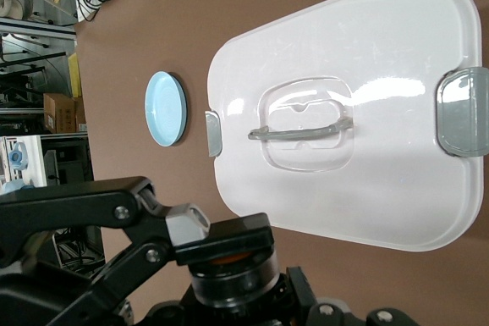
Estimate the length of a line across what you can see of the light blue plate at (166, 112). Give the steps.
Actual size ≈ 18.1 cm
Opposite edges: (165, 73), (165, 146)
Apparent size = 146 - 73 = 73 px
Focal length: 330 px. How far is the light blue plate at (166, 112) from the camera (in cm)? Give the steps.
Depth = focal length * actual size / apparent size = 330 * 18.1 / 73 = 81.8 cm
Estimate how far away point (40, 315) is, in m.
0.112
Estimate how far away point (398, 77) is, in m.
0.273
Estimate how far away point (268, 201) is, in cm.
40.0
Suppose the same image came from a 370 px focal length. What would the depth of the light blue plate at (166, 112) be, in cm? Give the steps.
Depth = focal length * actual size / apparent size = 370 * 18.1 / 73 = 91.7 cm
